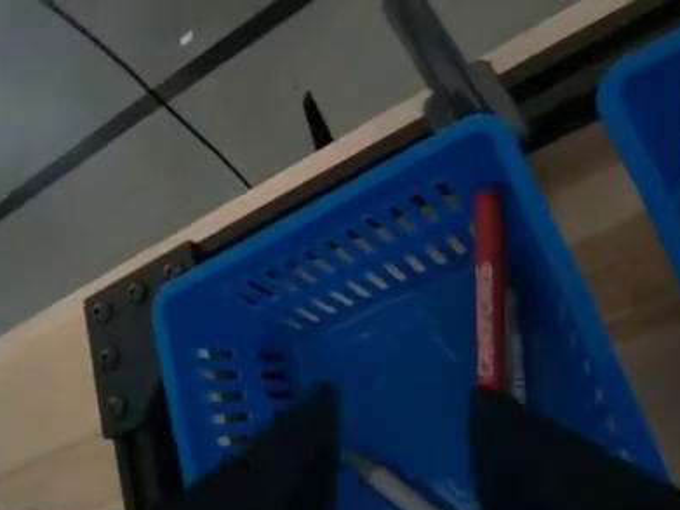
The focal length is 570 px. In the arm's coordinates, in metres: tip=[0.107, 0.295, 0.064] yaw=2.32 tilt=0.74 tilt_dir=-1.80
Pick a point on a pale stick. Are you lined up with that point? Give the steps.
Pale stick: pixel (402, 502)
Where the gripper would land if it went straight down: (502, 432)
Gap right in the image ≈ -0.032 m
Gap up in the image ≈ -0.021 m
Image right, in the arm's axes = (cos(yaw), sin(yaw)) = (cos(2.32), sin(2.32)) = (-0.681, 0.732)
Image up, in the arm's axes = (-sin(yaw), cos(yaw)) = (-0.732, -0.681)
Move = gap right × image right + gap up × image up = -0.032 × (-0.681, 0.732) + (-0.021) × (-0.732, -0.681) = (0.037, -0.009) m
Goal = tip + move = (0.107, 0.295) + (0.037, -0.009) = (0.144, 0.286) m
Distance to move = √(0.037² + (-0.009)²) = 0.038 m
Lined up (within 0.02 m)? 0.038 ≥ 0.02, so no
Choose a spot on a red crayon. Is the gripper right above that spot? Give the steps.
Red crayon: pixel (484, 314)
Where the gripper would land if it went straight down: (502, 432)
Gap right in the image ≈ 0.006 m (measured in the arm's xy plane; from this camera angle, the point appears left of the landing spot)
Gap up in the image ≈ 0.027 m
Image right, in the arm's axes = (cos(yaw), sin(yaw)) = (cos(2.32), sin(2.32)) = (-0.681, 0.732)
Image up, in the arm's axes = (-sin(yaw), cos(yaw)) = (-0.732, -0.681)
Move = gap right × image right + gap up × image up = 0.006 × (-0.681, 0.732) + 0.027 × (-0.732, -0.681) = (-0.024, -0.014) m
Goal = tip + move = (0.107, 0.295) + (-0.024, -0.014) = (0.083, 0.281) m
Distance to move = √((-0.024)² + (-0.014)²) = 0.028 m
Lined up (within 0.02 m)? 0.028 ≥ 0.02, so no
